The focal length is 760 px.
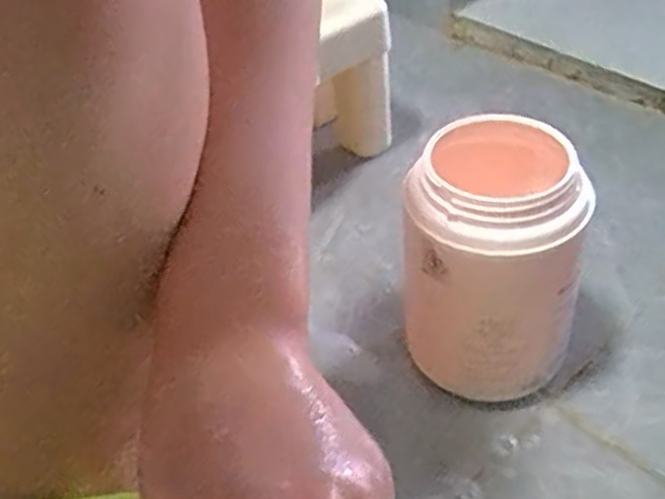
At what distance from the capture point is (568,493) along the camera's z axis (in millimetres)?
515

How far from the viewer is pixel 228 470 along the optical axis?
8.93 inches

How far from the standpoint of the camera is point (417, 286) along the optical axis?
20.38 inches

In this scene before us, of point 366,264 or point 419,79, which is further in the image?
point 419,79

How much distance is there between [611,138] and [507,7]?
0.388 m

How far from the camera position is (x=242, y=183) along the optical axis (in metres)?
0.277

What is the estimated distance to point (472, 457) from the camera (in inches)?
21.31

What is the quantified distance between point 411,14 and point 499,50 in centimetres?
12.6

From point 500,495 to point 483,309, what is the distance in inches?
5.28

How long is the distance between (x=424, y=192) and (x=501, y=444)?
7.79 inches

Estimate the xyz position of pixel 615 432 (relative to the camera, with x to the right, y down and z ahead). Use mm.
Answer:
(205, 133, 545)

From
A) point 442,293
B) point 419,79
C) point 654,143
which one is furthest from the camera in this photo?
point 419,79

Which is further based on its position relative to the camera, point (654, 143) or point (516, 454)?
point (654, 143)

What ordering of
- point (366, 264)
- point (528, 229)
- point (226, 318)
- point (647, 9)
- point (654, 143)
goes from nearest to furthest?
1. point (226, 318)
2. point (528, 229)
3. point (366, 264)
4. point (654, 143)
5. point (647, 9)

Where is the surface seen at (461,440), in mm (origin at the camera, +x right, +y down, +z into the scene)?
(94, 140, 551)

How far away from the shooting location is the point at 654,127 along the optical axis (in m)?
0.808

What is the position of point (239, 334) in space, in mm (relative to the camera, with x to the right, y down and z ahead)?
(-31, 29, 257)

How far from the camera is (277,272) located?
271 millimetres

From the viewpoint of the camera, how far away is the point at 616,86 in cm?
84.2

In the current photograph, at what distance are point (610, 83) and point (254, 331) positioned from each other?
0.711 metres

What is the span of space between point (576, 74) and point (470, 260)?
1.593 feet

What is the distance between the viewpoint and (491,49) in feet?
3.042

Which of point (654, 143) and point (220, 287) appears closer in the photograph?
point (220, 287)
